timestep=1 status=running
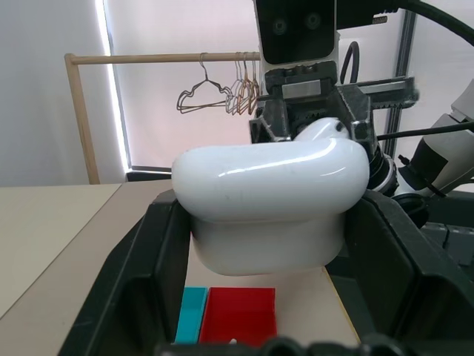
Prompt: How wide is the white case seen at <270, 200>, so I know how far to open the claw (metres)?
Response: roughly 0.046 m

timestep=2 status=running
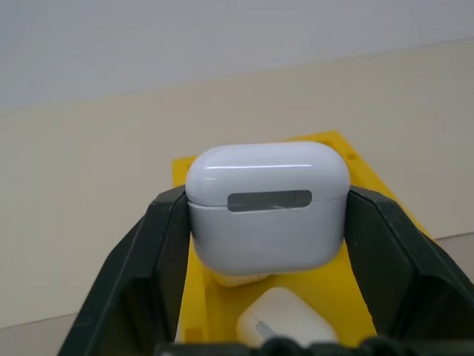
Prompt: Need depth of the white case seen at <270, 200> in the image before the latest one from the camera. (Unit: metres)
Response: roughly 0.074 m

